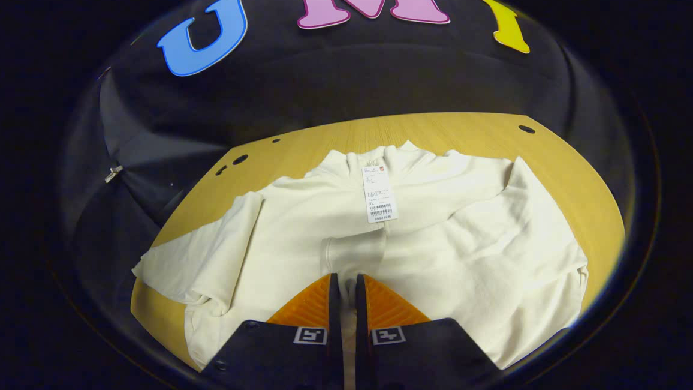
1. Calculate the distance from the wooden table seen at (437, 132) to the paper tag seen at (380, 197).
Around 27.9 centimeters.
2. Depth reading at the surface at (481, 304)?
Around 10.9 centimeters.
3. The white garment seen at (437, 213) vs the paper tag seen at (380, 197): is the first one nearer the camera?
Yes.
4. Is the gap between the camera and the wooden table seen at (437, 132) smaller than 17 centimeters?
No.
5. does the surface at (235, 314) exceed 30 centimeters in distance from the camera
No.
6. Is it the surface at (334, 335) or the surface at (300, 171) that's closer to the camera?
The surface at (334, 335).
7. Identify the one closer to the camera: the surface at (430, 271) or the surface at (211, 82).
The surface at (430, 271).
